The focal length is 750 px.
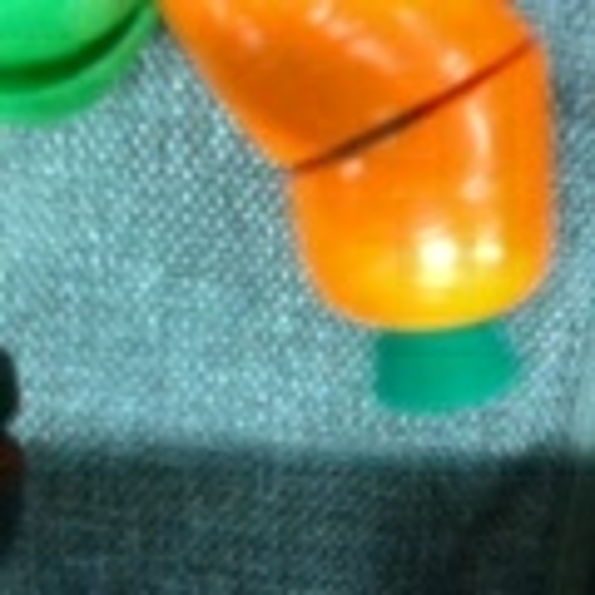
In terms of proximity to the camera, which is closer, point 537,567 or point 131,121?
point 131,121

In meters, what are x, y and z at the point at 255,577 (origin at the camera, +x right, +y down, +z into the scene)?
(-0.012, 0.046, 0.135)

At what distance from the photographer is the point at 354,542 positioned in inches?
5.23

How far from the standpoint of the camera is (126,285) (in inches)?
4.71

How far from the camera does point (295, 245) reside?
119mm

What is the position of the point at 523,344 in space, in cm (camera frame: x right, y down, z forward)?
(3.3, 0.4, 12.3)

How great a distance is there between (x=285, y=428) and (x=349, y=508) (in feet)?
0.061

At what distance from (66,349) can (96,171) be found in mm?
30

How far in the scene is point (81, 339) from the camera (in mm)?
122

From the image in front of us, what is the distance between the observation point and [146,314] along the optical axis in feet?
0.398

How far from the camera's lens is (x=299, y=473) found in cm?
12.9

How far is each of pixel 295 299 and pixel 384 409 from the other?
24 millimetres

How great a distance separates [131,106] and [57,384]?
0.047 metres

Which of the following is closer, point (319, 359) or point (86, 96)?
point (86, 96)

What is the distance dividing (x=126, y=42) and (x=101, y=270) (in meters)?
0.037

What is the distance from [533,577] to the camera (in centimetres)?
13.6

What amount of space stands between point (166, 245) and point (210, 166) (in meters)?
0.014

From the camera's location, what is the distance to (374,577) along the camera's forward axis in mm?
135

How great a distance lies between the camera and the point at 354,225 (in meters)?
0.086

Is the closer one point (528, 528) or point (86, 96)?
point (86, 96)

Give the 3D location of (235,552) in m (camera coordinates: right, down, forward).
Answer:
(-0.015, 0.041, 0.133)
